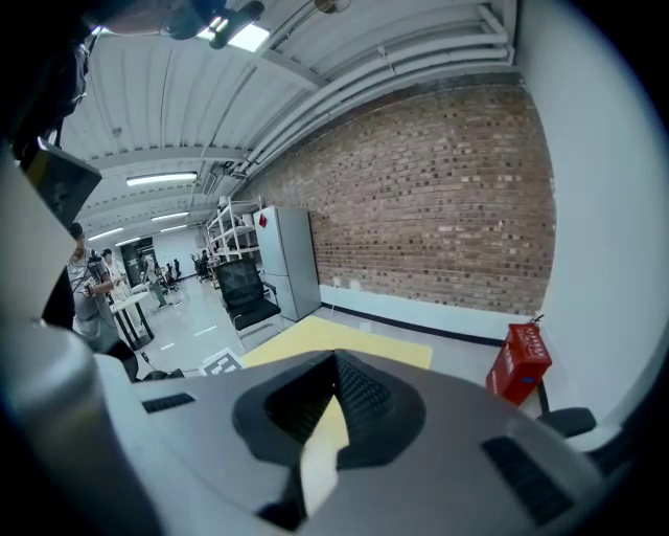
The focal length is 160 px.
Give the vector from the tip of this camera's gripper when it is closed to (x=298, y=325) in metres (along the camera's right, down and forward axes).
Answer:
(-0.180, 0.213, 0.635)

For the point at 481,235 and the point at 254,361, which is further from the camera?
the point at 481,235

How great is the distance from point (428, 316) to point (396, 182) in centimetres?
137.8

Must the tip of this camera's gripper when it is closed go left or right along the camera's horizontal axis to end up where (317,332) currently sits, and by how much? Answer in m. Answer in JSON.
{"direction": "left", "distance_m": 0.079}

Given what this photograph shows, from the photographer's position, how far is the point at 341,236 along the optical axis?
6.139 feet

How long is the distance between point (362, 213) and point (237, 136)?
7.476 ft

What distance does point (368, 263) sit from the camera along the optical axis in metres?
1.758

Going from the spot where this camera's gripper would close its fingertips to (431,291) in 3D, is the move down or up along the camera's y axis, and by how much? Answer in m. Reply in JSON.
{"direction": "down", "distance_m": 0.151}

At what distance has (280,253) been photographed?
5.734 ft

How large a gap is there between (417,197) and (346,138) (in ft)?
3.351

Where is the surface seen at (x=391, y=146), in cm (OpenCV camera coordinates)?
(51.6, -117.4, 122.2)

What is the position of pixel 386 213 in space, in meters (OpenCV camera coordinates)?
(0.490, -0.569, 1.474)

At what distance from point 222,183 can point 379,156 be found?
347.6 centimetres

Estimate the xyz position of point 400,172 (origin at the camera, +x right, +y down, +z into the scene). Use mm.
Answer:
(592, -907, 1264)

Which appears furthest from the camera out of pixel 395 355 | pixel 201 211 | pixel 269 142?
pixel 201 211

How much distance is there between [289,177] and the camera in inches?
83.13

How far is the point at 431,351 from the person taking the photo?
0.459 metres

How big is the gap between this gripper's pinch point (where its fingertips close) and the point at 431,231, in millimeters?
1505

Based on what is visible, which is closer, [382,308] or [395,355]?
[395,355]

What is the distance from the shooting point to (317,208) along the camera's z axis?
196.9 cm

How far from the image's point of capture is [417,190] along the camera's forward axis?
123.4cm

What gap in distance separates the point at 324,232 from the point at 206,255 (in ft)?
16.364

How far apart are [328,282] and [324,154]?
1.664m

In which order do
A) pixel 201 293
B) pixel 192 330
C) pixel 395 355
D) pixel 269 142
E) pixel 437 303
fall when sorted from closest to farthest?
pixel 395 355, pixel 437 303, pixel 269 142, pixel 192 330, pixel 201 293

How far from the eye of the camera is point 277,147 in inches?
72.04

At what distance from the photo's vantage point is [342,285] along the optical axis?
6.849 ft
